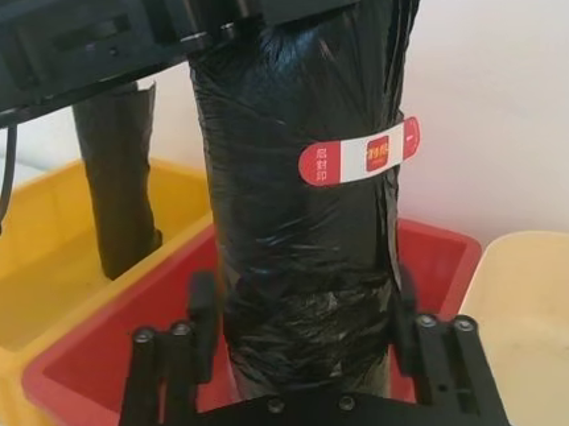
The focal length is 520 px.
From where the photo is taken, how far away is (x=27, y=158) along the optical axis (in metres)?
0.619

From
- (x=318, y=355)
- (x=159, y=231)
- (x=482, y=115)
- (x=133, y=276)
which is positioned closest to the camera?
(x=318, y=355)

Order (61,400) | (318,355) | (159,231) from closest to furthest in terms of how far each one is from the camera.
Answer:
(318,355), (61,400), (159,231)

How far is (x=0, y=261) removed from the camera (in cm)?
41.4

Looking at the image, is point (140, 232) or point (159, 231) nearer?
point (140, 232)

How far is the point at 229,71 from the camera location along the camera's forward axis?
0.112m

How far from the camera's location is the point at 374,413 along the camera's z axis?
0.115 meters

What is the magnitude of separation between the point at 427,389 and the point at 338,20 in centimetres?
9.2

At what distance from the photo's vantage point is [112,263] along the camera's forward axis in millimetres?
411

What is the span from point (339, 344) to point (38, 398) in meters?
0.165

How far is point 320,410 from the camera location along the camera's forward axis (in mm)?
117

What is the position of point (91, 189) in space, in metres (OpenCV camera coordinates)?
(-0.142, -0.018, 0.380)

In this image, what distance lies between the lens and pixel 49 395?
23.7 cm

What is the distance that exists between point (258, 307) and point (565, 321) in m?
0.311

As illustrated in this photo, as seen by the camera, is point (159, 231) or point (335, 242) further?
point (159, 231)

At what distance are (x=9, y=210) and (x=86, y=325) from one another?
18.8cm

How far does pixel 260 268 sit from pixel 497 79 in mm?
281

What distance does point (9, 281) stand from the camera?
418mm

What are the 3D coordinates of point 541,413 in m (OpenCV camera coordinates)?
(0.154, 0.120, 0.315)

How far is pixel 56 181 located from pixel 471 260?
1.119ft

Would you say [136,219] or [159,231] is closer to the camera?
[136,219]

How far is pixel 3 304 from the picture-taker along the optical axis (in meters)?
0.396

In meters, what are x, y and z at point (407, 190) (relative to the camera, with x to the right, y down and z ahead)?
(0.097, -0.018, 0.411)
